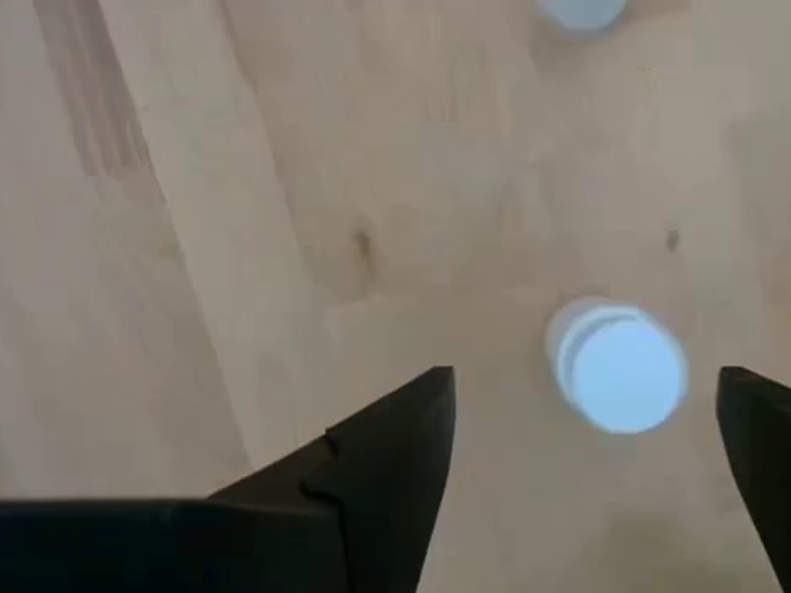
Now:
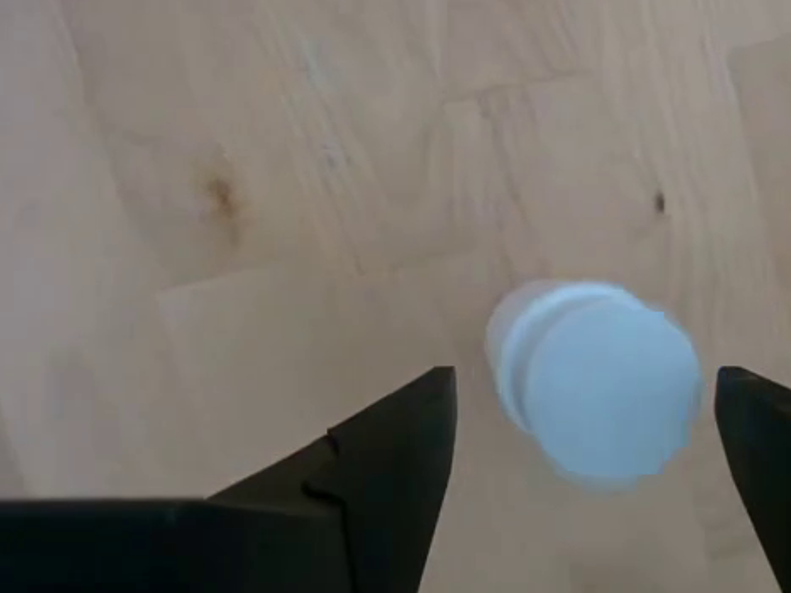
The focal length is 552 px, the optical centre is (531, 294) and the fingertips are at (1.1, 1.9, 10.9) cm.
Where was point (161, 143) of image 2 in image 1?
[325, 209]
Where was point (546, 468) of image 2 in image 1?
[589, 442]
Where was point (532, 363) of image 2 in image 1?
[576, 363]
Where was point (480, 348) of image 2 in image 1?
[541, 349]
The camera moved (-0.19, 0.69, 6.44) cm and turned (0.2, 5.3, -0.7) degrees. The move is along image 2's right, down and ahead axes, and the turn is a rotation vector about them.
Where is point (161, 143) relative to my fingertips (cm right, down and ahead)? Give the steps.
Same point in image 1: (325, 209)
Lens distortion: small
Corrected for the turn = (325, 209) rotated by (-0.2, -5.3, 0.7) degrees = (266, 205)
Parallax in x = 266 - 161 = 105 px
Pixels from centre = 266 - 531 = -265 px
Depth = (focal length · move right - pixels from centre · move ahead) / parallax = (552 · (-0.19) - (-265) · 6.44) / 105 = (-104.88 - (-1706.6)) / 105 = 1601.72 / 105 = 15.3 cm
Right of the camera = (x - centre x) · depth / focal length = (161 - 531) · 15.3 / 552 = -10.3 cm
Down from the camera = (y - centre y) · depth / focal length = (143 - 294) · 15.3 / 552 = -4.2 cm
Offset = (right, down, depth) - fingertips = (-10.3, -4.2, 15.3) - (1.1, 1.9, 10.9) = (-11.4, -6.1, 4.4) cm
Between the fingers? no
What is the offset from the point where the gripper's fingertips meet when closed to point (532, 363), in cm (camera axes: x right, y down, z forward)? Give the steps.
Same point in image 1: (576, 363)
Lens distortion: small
Corrected for the turn = (576, 363) rotated by (-0.2, -5.3, 0.7) degrees = (524, 365)
Parallax in x = 524 - 532 = -8 px, too small to triangulate
Depth by eye ≈ 9.9 cm
Right of the camera = (x - centre x) · depth / focal length = (532 - 531) · 9.9 / 552 = 0.0 cm
Down from the camera = (y - centre y) · depth / focal length = (363 - 294) · 9.9 / 552 = 1.2 cm
Offset = (right, down, depth) - fingertips = (0.0, 1.2, 9.9) - (1.1, 1.9, 10.9) = (-1.1, -0.7, -1.0) cm
Between the fingers? yes
